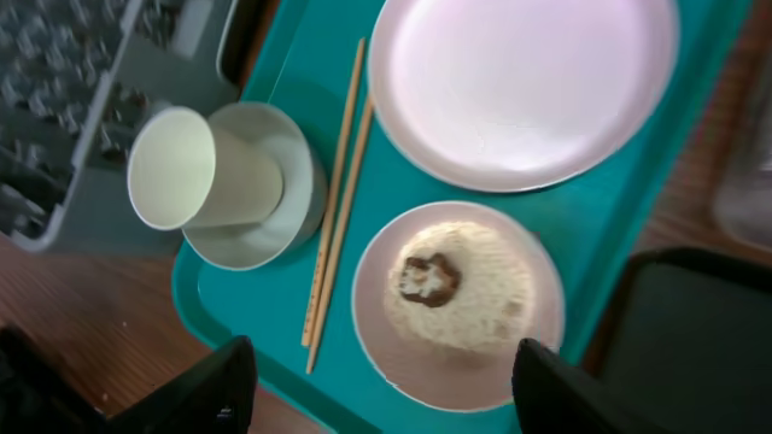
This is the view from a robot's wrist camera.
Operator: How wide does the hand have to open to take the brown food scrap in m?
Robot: 0.037 m
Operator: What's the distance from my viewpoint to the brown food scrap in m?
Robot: 0.243 m
